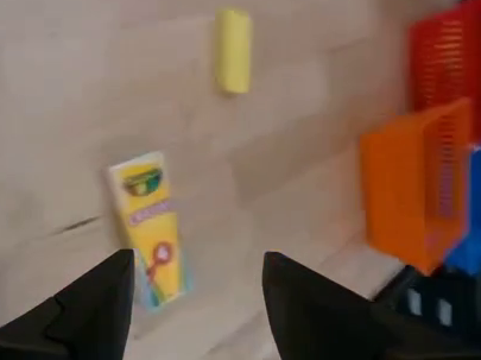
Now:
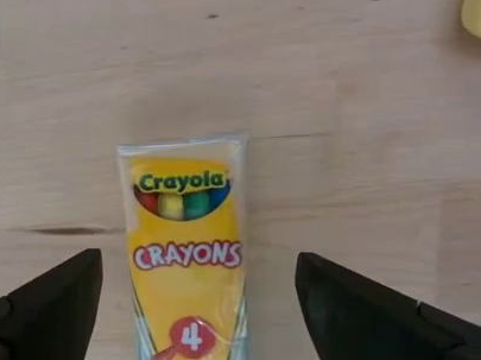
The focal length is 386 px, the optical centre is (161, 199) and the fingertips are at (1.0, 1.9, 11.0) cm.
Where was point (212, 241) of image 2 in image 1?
[161, 201]
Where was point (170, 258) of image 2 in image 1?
[144, 215]
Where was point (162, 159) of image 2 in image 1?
[132, 167]
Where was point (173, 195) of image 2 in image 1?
[141, 183]
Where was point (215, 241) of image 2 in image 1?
[161, 200]
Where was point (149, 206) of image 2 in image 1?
[131, 191]
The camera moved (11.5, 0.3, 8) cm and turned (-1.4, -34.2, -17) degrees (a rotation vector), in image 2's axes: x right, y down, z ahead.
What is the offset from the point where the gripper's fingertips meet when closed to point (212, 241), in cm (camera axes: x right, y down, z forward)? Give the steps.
Same point in image 1: (161, 201)
Lens distortion: small
Corrected for the turn = (161, 201) rotated by (1.4, 34.2, 17) degrees = (420, 230)
Parallax in x = 420 - 212 = 208 px
Pixels from centre = 420 - 161 = 259 px
Depth = (focal length × move right - pixels from centre × move ahead) / parallax = (386 × 11.5 - 259 × 8) / 208 = (4439 - 2072) / 208 = 2367 / 208 = 11.4 cm
Right of the camera = (x - centre x) × depth / focal length = (212 - 161) × 11.4 / 386 = 1.5 cm
Down from the camera = (y - centre y) × depth / focal length = (241 - 199) × 11.4 / 386 = 1.2 cm
Offset = (right, down, depth) - fingertips = (1.5, 1.2, 11.4) - (1.0, 1.9, 11.0) = (0.5, -0.7, 0.4) cm
Would closing now pinch that exact spot? maybe
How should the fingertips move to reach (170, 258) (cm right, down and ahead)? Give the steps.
Same point in image 1: (144, 215)
Lens distortion: small
Corrected for the turn = (144, 215) rotated by (1.4, 34.2, 17) degrees = (391, 240)
Parallax in x = 391 - 170 = 221 px
Pixels from centre = 391 - 161 = 230 px
Depth = (focal length × move right - pixels from centre × move ahead) / parallax = (386 × 11.5 - 230 × 8) / 221 = (4439 - 1840) / 221 = 2599 / 221 = 11.8 cm
Right of the camera = (x - centre x) × depth / focal length = (170 - 161) × 11.8 / 386 = 0.3 cm
Down from the camera = (y - centre y) × depth / focal length = (258 - 199) × 11.8 / 386 = 1.8 cm
Offset = (right, down, depth) - fingertips = (0.3, 1.8, 11.8) - (1.0, 1.9, 11.0) = (-0.7, -0.1, 0.8) cm
Would closing now pinch that exact spot? maybe
